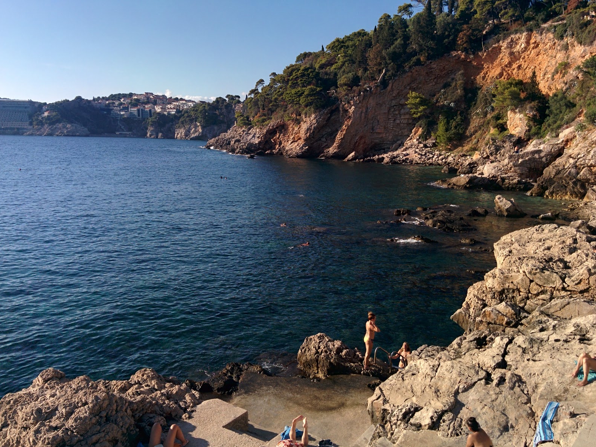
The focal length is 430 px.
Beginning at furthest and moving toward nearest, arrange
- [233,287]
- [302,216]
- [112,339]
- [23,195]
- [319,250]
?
[23,195], [302,216], [319,250], [233,287], [112,339]

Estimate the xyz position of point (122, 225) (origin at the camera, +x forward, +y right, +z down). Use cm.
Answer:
(3386, -1386, 17)

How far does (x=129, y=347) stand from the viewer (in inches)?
637

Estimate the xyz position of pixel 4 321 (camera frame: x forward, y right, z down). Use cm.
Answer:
(1803, -1230, 411)

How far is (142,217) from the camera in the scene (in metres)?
36.7

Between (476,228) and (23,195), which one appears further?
(23,195)

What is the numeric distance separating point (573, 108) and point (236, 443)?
56.9 m

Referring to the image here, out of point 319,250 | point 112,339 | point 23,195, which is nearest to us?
point 112,339

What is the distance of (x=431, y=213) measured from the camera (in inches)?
1411

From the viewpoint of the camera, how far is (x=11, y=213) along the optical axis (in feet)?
124

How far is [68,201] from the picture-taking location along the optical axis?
142ft

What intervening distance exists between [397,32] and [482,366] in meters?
77.5

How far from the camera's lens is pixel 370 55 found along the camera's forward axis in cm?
7767

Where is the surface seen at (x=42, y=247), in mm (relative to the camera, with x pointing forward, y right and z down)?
(28052, -16697, 1541)

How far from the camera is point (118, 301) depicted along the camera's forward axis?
1995cm

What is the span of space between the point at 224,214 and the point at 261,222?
474 centimetres

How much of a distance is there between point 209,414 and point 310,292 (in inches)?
452

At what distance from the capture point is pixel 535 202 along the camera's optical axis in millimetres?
39879

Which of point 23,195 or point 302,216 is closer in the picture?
point 302,216

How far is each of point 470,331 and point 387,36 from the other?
236ft

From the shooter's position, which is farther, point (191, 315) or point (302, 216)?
point (302, 216)

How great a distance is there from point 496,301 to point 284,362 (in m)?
8.33

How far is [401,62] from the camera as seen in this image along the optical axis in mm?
74979
